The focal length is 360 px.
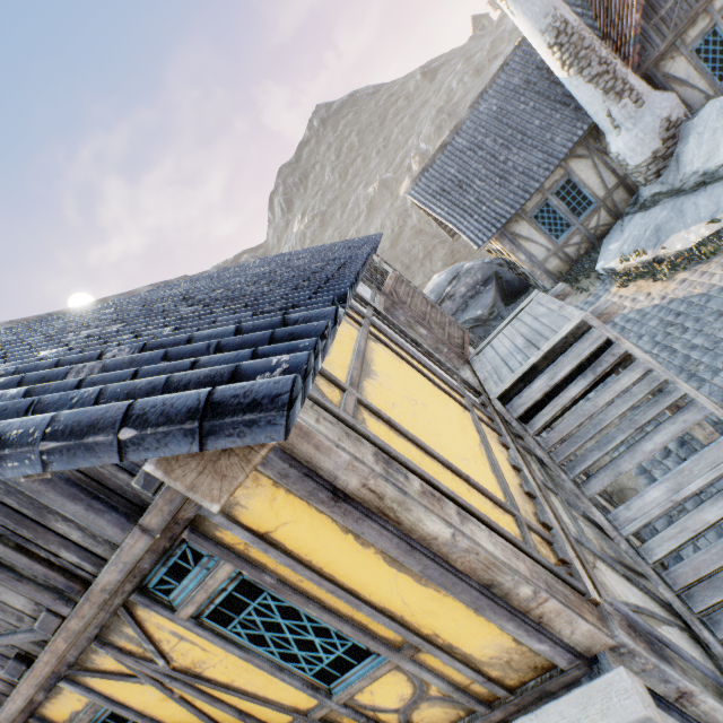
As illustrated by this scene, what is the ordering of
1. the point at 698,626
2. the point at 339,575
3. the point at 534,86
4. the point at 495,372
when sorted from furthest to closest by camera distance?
the point at 534,86 > the point at 495,372 > the point at 698,626 > the point at 339,575

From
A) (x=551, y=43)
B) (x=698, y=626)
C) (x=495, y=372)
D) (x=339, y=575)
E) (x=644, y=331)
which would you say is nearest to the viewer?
(x=339, y=575)

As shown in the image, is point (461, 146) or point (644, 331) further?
point (461, 146)

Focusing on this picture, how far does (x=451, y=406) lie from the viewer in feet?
14.1

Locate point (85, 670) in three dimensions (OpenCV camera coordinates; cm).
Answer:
(-227, 254, 297)

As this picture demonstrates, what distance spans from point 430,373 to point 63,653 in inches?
166

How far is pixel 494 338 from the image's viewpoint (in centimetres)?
688

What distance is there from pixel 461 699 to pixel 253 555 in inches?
78.2

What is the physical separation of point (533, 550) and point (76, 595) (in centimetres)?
310

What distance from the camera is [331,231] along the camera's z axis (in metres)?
76.2

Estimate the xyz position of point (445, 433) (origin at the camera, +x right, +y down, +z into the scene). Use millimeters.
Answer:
(807, 688, 3467)

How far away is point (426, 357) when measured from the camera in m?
5.39

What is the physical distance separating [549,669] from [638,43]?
1369cm

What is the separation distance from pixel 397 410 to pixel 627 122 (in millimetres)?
11612

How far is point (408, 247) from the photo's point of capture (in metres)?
47.8

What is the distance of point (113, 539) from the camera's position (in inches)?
79.2

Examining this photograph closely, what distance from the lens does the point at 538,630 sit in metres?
2.44

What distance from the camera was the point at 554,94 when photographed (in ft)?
36.1

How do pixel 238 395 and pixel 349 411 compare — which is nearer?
pixel 238 395

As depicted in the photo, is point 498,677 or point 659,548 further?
point 659,548

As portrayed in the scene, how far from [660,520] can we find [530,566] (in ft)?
15.0

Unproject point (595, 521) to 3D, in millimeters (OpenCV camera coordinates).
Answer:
(2845, 1940, 4387)

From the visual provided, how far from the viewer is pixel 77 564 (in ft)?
7.10
